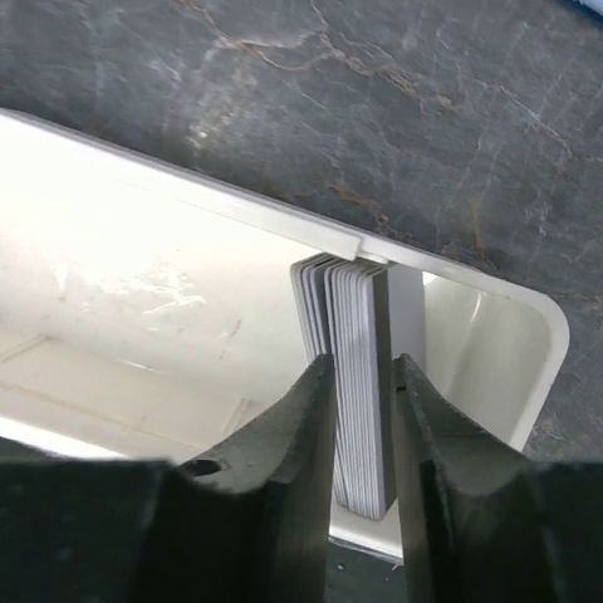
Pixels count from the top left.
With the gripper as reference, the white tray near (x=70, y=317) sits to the left.
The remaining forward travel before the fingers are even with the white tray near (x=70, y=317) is 5.3 centimeters.
